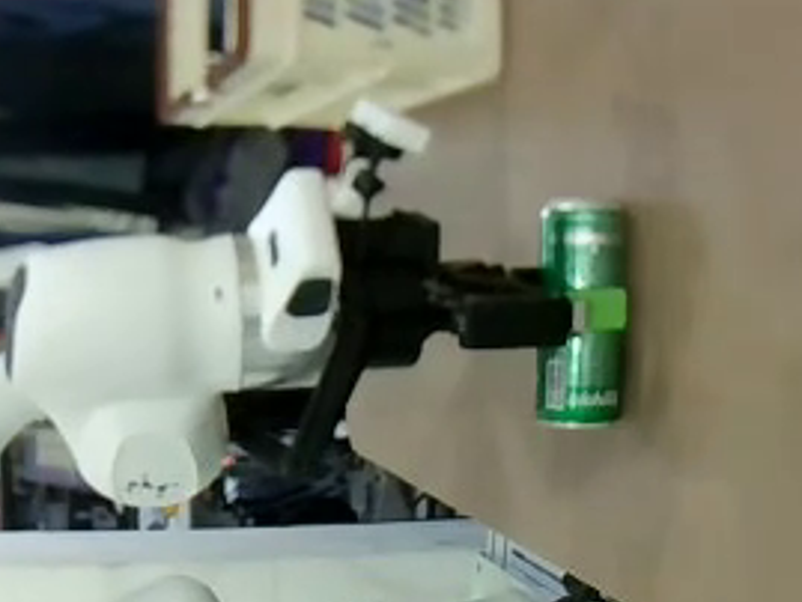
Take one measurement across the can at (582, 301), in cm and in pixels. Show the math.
Real size ≈ 13.2 cm
Edges: (582, 201), (582, 427)
Size in the image = 427 − 201 = 226 px
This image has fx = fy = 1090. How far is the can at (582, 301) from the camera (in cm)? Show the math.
Depth = focal length × real size / size in the image = 1090 × 13.2 / 226 = 63.7 cm
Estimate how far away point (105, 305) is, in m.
0.546
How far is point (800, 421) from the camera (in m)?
0.468
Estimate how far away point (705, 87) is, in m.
0.540
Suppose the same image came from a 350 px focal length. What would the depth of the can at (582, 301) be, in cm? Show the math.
Depth = focal length × real size / size in the image = 350 × 13.2 / 226 = 20.4 cm
